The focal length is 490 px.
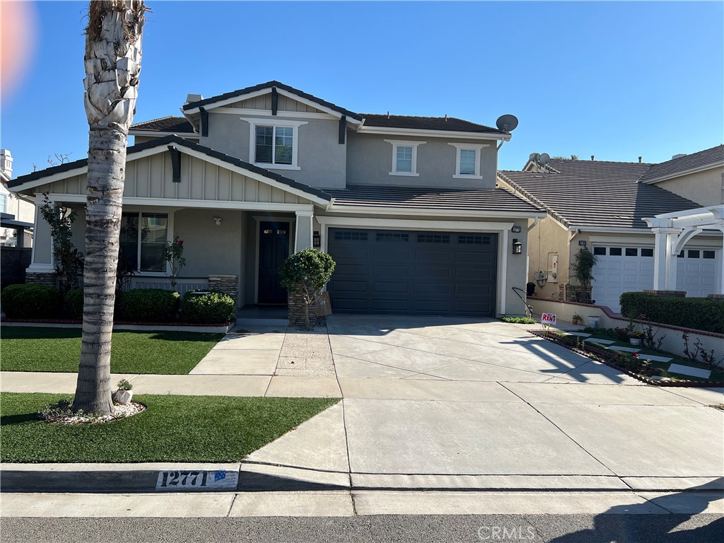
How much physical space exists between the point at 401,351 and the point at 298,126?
836 centimetres

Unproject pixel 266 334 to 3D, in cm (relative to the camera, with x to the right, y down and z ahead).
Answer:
(-217, 143, 1108)

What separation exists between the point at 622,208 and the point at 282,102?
1291 centimetres

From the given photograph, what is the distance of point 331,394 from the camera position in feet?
22.5

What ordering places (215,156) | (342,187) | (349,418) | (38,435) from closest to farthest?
1. (38,435)
2. (349,418)
3. (215,156)
4. (342,187)

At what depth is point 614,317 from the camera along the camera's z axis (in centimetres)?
1310

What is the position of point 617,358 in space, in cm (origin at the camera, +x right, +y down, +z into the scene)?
(506, 173, 970)

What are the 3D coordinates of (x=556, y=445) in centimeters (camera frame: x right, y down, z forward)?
(216, 194, 545)

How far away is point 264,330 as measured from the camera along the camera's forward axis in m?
11.6

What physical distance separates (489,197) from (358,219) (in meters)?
4.30

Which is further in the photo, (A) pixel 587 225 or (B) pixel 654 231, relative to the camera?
(A) pixel 587 225

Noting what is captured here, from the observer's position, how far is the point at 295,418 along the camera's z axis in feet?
18.9

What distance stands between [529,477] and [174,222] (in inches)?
458

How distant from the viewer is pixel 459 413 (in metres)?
6.34

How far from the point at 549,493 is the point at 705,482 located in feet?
5.58

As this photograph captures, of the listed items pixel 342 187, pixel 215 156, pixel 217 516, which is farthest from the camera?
pixel 342 187

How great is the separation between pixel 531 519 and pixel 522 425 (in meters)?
2.09

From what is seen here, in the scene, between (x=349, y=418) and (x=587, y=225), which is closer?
(x=349, y=418)

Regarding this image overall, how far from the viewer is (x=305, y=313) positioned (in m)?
11.8

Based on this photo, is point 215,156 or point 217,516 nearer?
point 217,516

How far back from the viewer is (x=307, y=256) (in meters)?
11.6

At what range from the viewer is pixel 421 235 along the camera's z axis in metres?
14.8

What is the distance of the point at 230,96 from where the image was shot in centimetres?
1436
